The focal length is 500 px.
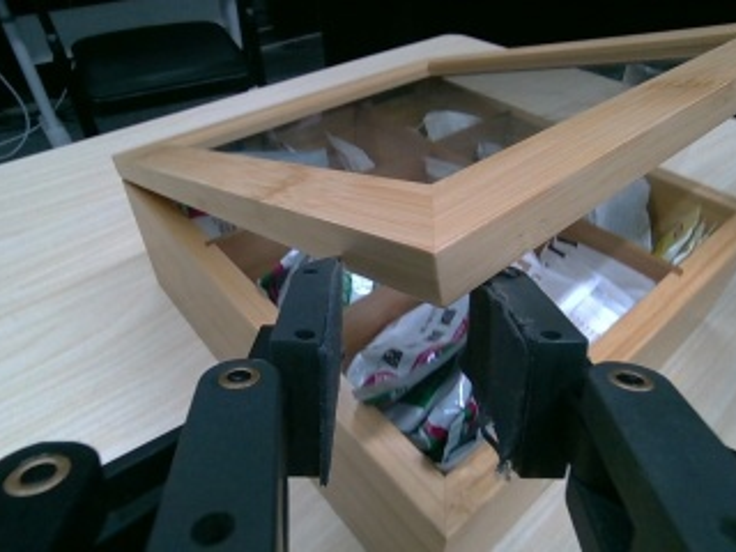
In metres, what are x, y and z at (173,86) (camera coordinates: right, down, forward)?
(-0.439, -0.429, 1.121)

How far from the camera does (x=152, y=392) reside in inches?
9.71

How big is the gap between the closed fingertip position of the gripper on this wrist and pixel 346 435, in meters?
0.058

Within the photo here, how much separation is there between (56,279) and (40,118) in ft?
6.167

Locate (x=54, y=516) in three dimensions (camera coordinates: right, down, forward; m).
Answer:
(-0.032, 0.025, 0.050)

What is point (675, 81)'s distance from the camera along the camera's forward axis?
0.548 ft

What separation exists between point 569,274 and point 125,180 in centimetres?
22.2

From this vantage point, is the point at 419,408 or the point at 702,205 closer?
the point at 419,408

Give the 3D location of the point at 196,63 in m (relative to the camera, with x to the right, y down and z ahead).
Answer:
(-0.402, -0.499, 1.164)

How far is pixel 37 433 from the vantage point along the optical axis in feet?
0.752

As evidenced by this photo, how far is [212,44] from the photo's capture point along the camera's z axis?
1254mm

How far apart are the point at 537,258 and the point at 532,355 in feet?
0.546

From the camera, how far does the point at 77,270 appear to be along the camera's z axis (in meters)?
0.314

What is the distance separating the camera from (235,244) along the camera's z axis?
21.9 centimetres

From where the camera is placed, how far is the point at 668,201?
0.260m

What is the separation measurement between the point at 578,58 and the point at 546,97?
0.031m

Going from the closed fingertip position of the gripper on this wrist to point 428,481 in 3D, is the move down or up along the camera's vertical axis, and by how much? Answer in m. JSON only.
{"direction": "down", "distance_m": 0.049}

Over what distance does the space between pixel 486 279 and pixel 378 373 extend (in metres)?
0.077

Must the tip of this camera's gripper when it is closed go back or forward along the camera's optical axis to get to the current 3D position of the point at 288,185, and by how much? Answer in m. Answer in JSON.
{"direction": "forward", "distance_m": 0.027}

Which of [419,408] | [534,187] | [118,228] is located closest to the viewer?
[534,187]

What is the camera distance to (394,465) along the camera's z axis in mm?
141

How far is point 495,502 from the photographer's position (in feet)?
0.473

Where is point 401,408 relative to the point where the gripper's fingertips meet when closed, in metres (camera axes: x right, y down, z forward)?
(0.002, 0.035, 0.045)

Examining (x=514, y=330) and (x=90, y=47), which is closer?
(x=514, y=330)

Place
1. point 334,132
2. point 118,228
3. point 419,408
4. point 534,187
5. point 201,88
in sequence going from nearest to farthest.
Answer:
point 534,187 < point 419,408 < point 334,132 < point 118,228 < point 201,88

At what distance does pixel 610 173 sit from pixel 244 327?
0.438ft

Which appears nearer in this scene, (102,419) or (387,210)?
(387,210)
